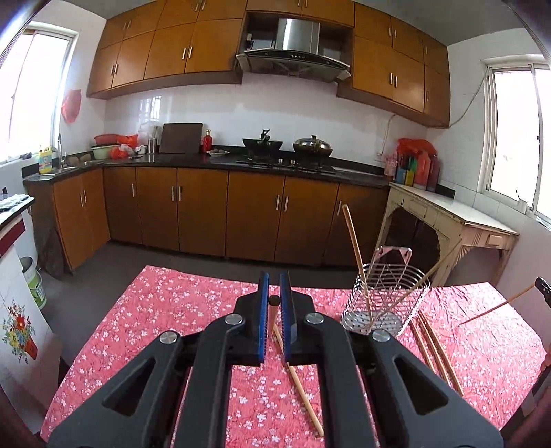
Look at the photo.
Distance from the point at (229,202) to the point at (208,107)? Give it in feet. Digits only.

3.3

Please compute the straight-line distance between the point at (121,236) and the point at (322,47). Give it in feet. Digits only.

8.3

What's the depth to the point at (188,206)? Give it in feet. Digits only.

4.7

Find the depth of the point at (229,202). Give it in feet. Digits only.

4.7

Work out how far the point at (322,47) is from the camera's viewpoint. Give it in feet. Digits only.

4.8

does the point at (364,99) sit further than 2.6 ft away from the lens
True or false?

True.

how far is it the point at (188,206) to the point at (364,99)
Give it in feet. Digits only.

5.6

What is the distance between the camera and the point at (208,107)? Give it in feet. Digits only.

5.5

